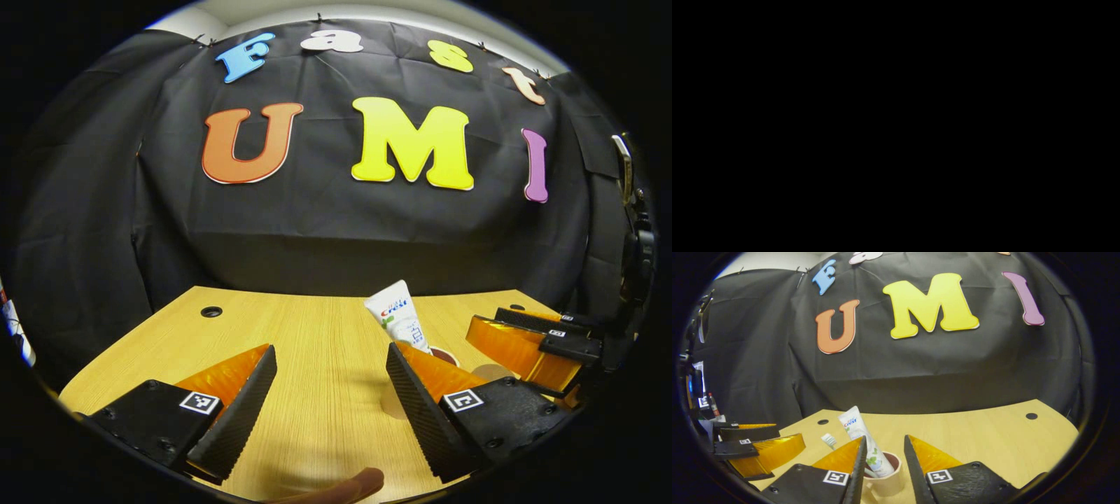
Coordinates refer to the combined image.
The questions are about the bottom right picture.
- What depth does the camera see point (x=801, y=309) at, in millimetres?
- 739 mm
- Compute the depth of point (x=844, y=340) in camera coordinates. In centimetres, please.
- 65.4 cm
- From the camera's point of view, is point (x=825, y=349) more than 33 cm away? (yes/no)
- Yes
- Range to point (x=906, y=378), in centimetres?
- 55.8 cm
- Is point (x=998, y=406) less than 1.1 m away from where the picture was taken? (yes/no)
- Yes
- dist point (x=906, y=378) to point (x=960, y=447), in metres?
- 0.356 m
